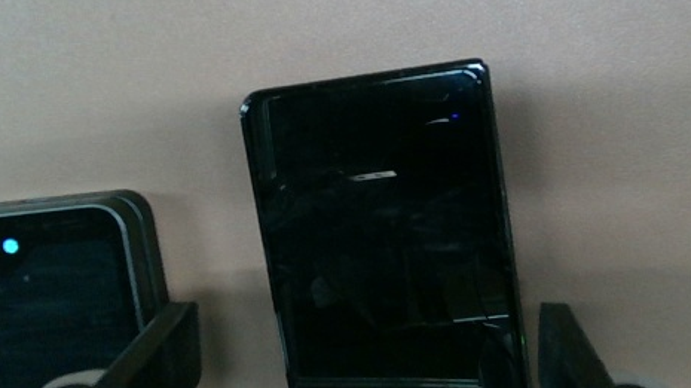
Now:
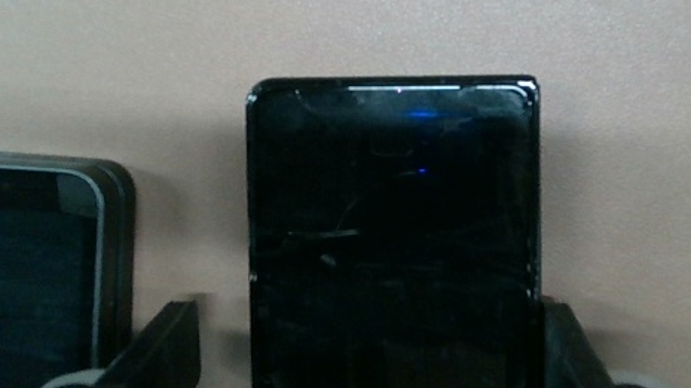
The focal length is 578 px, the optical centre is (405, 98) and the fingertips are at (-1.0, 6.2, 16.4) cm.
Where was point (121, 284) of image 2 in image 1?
[155, 288]
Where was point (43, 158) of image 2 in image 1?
[71, 197]
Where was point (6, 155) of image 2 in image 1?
[42, 200]
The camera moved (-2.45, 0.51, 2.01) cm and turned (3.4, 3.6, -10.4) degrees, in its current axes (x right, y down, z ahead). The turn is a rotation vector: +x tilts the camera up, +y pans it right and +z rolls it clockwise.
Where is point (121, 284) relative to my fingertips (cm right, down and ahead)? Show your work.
In image 1: (155, 288)
Lens distortion: small
Corrected for the turn = (155, 288) rotated by (-3.4, -3.6, 10.4) degrees = (70, 279)
Shift in x = 70 - 121 = -51 px
Pixels from centre = 70 - 405 = -335 px
Depth = (focal length × move right - pixels from centre × move ahead) / shift = (578 × (-2.45) - (-335) × 2.01) / (-51) = (-1416.1 - (-673.35)) / (-51) = -742.75 / (-51) = 14.6 cm
Right of the camera = (x - centre x) × depth / focal length = (121 - 405) × 14.6 / 578 = -7.2 cm
Down from the camera = (y - centre y) × depth / focal length = (284 - 98) × 14.6 / 578 = 4.7 cm
Offset = (right, down, depth) - fingertips = (-7.2, 4.7, 14.6) - (-1.0, 6.2, 16.4) = (-6.2, -1.5, -1.8) cm
Between the fingers? no
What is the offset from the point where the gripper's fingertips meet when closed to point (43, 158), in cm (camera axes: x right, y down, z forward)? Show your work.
In image 1: (71, 197)
Lens distortion: small
Corrected for the turn = (71, 197) rotated by (-3.4, -3.6, 10.4) degrees = (1, 169)
Shift in x = 1 - 43 = -42 px
Pixels from centre = 1 - 405 = -404 px
Depth = (focal length × move right - pixels from centre × move ahead) / shift = (578 × (-2.45) - (-404) × 2.01) / (-42) = (-1416.1 - (-812.04)) / (-42) = -604.06 / (-42) = 14.4 cm
Right of the camera = (x - centre x) × depth / focal length = (43 - 405) × 14.4 / 578 = -9.0 cm
Down from the camera = (y - centre y) × depth / focal length = (158 - 98) × 14.4 / 578 = 1.5 cm
Offset = (right, down, depth) - fingertips = (-9.0, 1.5, 14.4) - (-1.0, 6.2, 16.4) = (-8.0, -4.7, -2.0) cm
Between the fingers? no
